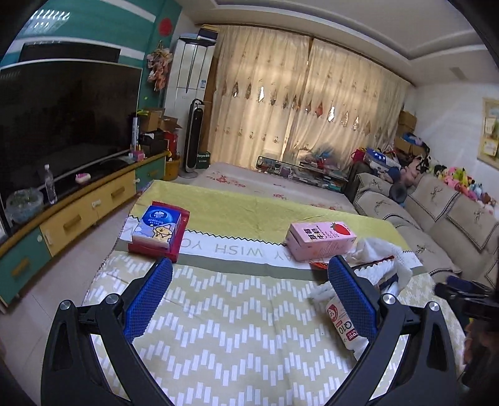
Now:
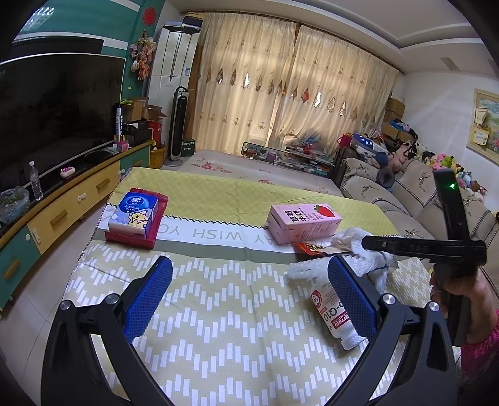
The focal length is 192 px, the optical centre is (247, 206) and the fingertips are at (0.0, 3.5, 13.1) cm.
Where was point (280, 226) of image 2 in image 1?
[299, 244]
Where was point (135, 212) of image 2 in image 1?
[159, 226]
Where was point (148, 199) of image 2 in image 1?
[171, 213]
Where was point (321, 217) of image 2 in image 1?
[337, 235]
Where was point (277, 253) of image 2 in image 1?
[296, 269]
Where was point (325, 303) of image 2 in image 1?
[341, 317]
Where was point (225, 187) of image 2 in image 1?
[244, 203]
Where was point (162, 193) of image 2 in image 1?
[184, 208]
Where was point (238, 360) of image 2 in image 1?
[257, 370]
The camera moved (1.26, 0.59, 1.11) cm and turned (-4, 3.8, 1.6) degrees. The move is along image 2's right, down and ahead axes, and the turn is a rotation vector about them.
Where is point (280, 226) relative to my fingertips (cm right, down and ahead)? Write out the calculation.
Same point in image 1: (299, 244)
Lens distortion: small
With the camera's turn undone = (299, 244) rotated by (4, -3.8, -1.6) degrees = (286, 229)
Disparity in x = 286 - 280 = 6 px, too small to triangulate
Depth by eye ≈ 26.7 cm
Right of the camera ≈ 4.7 cm
Down from the camera ≈ 2.9 cm
From the fingertips = (right, down, depth) - fingertips = (4.7, 2.9, 26.7) - (0.0, 3.5, 13.1) = (4.7, -0.6, 13.6) cm
Between the fingers? no
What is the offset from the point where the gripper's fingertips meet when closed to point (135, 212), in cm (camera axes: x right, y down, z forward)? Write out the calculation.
Same point in image 1: (159, 226)
Lens distortion: too large to triangulate
Depth by eye ≈ 21.6 cm
Right of the camera ≈ -14.3 cm
Down from the camera ≈ 0.8 cm
From the fingertips = (right, down, depth) - fingertips = (-14.3, 0.8, 21.6) - (0.0, 3.5, 13.1) = (-14.3, -2.7, 8.5) cm
Between the fingers? no
